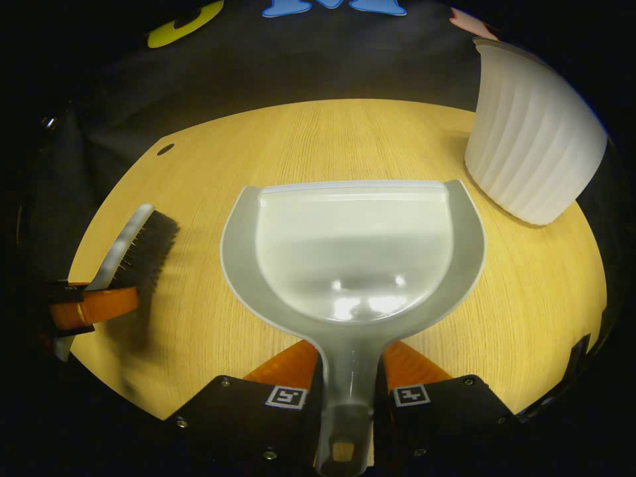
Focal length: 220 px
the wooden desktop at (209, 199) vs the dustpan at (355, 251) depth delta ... 9 cm
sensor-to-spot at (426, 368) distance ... 8 cm
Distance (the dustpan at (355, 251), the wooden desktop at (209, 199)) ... 20 cm
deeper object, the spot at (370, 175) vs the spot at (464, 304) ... The spot at (370, 175)
